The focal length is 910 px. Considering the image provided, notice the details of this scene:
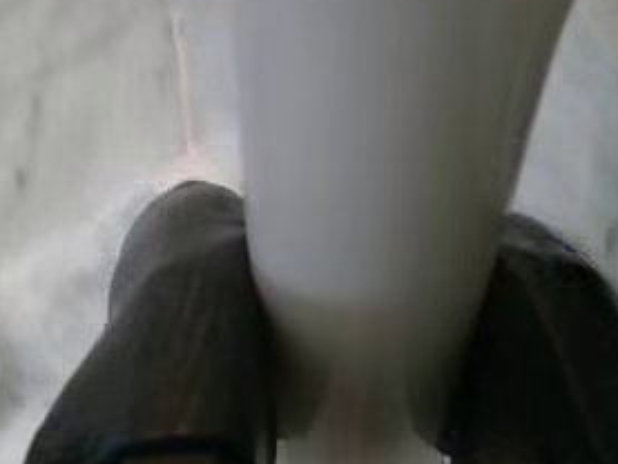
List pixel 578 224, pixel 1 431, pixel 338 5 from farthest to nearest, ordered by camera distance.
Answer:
pixel 1 431, pixel 578 224, pixel 338 5

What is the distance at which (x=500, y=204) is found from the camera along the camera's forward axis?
0.231 ft

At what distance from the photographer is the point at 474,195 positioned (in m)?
0.07

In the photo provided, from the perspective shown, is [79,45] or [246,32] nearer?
[246,32]

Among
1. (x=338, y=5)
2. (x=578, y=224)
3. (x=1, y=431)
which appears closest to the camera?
(x=338, y=5)

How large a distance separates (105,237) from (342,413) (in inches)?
24.92

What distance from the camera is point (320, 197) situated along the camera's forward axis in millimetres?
67

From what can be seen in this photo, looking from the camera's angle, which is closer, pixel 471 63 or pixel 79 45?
pixel 471 63

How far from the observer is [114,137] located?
68.7cm

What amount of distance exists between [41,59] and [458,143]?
26.39 inches

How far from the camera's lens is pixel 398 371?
0.08 m

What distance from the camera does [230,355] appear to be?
0.07m

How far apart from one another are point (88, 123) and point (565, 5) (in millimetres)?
657

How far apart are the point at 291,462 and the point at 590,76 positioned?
0.59m

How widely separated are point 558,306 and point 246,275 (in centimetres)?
2.6

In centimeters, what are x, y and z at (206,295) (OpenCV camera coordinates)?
(-0.9, 0.5, 7.5)

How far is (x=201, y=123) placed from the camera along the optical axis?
677 mm

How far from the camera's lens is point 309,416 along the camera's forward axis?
0.09 m

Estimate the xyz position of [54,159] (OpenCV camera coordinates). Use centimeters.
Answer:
(-19.7, -5.6, 69.4)

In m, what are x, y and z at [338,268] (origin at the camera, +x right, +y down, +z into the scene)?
(0.002, 0.003, 0.071)

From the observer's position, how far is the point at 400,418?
0.292 feet
